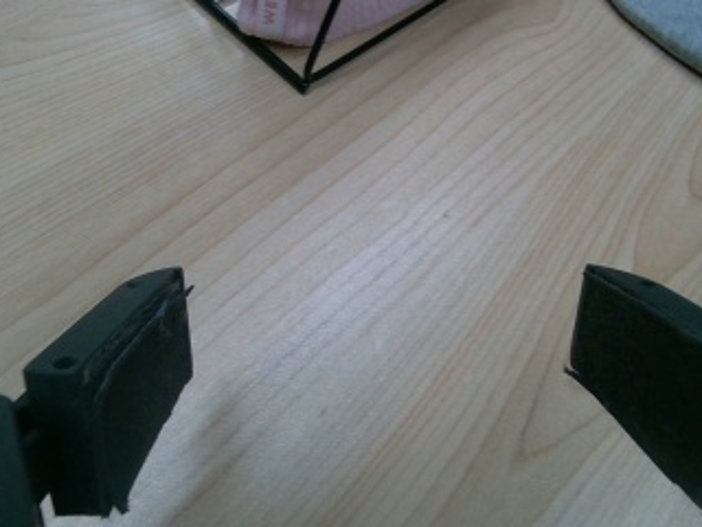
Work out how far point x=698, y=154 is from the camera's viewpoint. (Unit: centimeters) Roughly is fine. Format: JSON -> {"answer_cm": 20}
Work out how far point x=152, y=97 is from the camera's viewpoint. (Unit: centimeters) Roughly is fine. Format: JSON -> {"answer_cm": 17}
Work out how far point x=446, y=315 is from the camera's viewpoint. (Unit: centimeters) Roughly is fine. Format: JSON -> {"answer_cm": 15}
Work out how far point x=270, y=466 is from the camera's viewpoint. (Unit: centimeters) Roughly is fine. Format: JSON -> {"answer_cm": 13}
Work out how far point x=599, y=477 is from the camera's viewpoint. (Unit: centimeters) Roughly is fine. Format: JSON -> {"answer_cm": 14}
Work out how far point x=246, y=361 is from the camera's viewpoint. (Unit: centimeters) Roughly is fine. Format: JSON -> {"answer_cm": 14}
